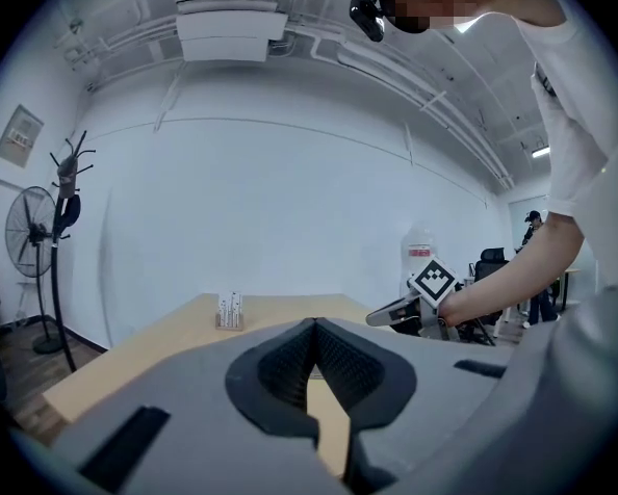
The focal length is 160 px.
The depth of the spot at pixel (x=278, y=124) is 1.143 m.
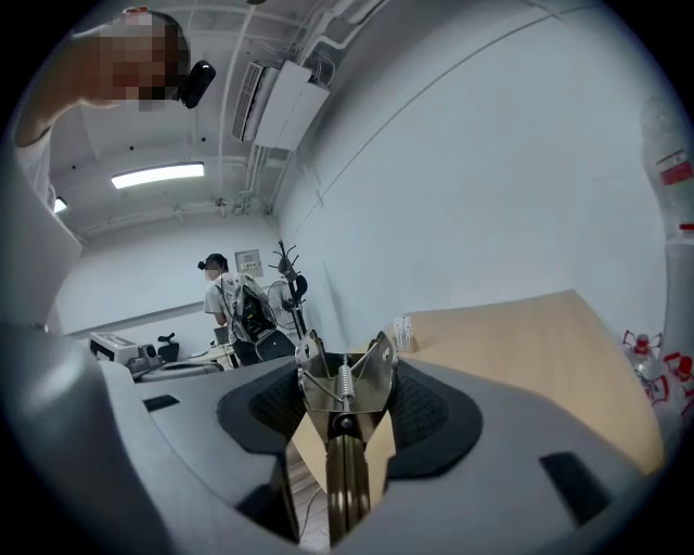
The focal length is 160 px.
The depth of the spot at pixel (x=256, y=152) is 1.793 m.
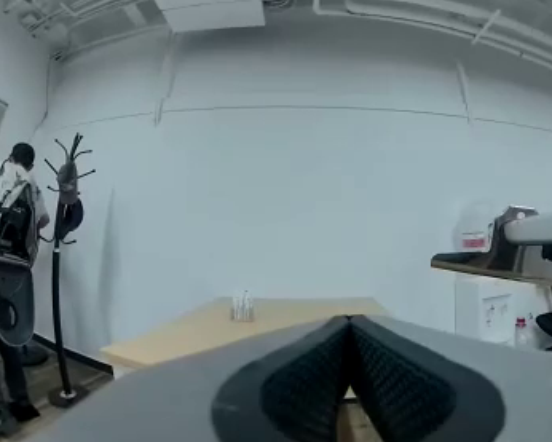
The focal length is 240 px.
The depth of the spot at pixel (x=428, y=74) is 1.599 m.
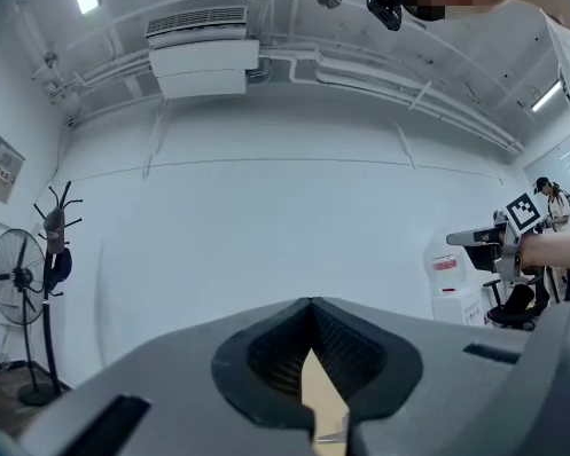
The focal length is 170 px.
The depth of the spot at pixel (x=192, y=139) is 1.462 m.
